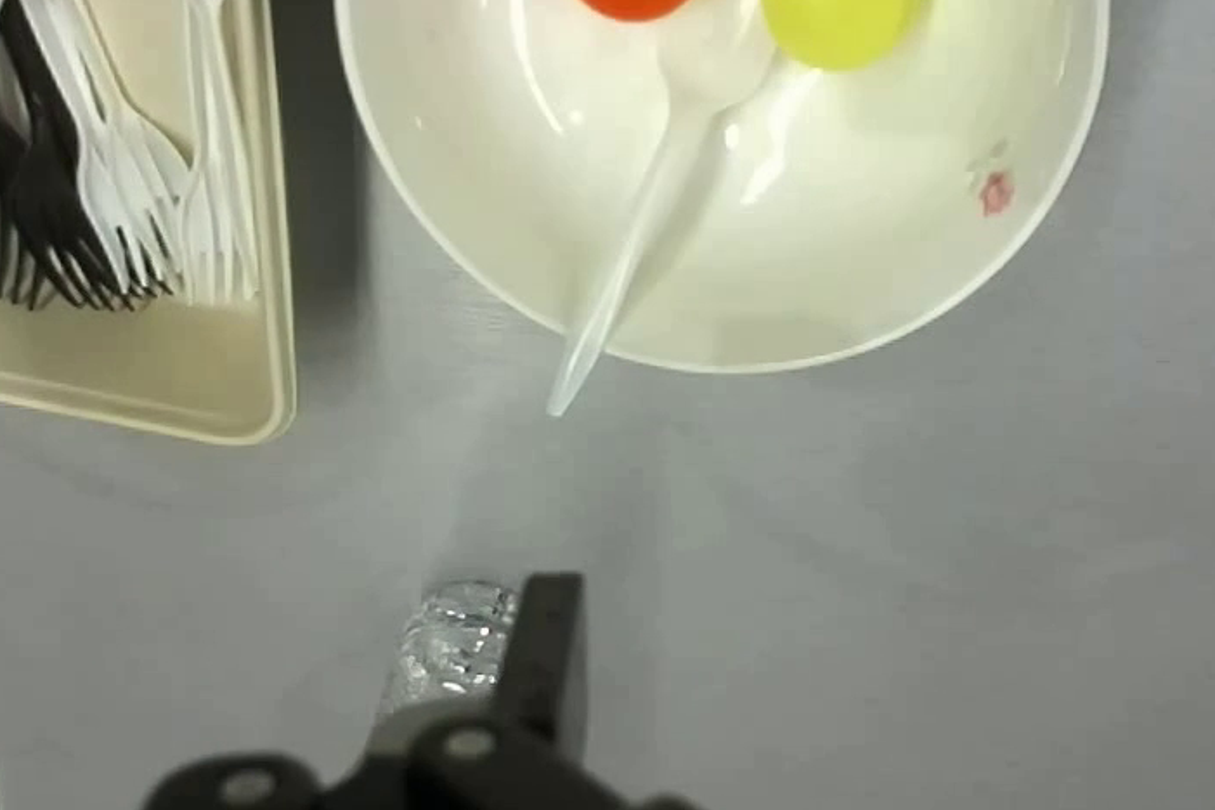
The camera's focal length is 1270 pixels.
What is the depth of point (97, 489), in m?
0.522
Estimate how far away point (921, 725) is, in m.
0.541
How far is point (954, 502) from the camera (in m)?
0.462
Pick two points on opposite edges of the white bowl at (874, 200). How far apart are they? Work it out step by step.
True size ≈ 17.5 cm
Opposite edges: (357, 98), (1096, 98)
Size in pixels = 1096 - 357 = 739 px
